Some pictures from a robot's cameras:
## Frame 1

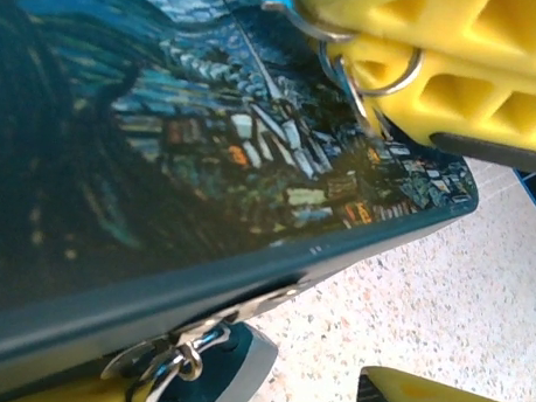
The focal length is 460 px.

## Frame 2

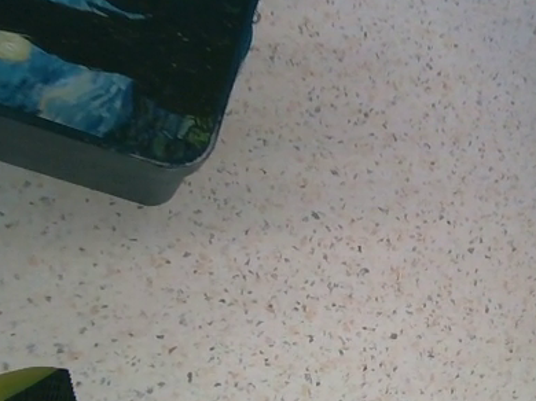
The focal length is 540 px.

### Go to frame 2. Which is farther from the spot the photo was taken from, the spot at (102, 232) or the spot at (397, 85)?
Of the spot at (102, 232) and the spot at (397, 85), the one with the larger depth is the spot at (397, 85).

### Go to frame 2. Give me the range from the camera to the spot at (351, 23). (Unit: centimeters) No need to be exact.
Looking through the camera, the spot at (351, 23) is about 31 centimeters away.

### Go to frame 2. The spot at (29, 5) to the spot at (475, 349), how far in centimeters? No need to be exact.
Measured in 3D, the distance from the spot at (29, 5) to the spot at (475, 349) is 26 centimeters.

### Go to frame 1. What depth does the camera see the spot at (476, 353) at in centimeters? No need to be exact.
From where the picture was taken, the spot at (476, 353) is about 24 centimeters away.

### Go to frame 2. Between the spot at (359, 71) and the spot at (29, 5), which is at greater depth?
Measured from the camera, the farther of the spot at (359, 71) and the spot at (29, 5) is the spot at (359, 71).

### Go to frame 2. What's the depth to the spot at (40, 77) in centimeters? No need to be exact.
The distance between the lens and the spot at (40, 77) is 17 centimeters.

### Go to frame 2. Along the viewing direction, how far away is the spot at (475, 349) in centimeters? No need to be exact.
The distance from the camera to the spot at (475, 349) is 28 centimeters.

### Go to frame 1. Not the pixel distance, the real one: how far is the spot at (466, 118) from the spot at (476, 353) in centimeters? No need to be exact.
The vector from the spot at (466, 118) to the spot at (476, 353) has a length of 20 centimeters.

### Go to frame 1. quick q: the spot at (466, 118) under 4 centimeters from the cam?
nope

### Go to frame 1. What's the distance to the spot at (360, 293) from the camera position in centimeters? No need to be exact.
The camera is separated from the spot at (360, 293) by 19 centimeters.

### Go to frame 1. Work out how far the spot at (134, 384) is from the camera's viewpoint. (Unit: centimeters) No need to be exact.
The scene depth at the spot at (134, 384) is 8 centimeters.

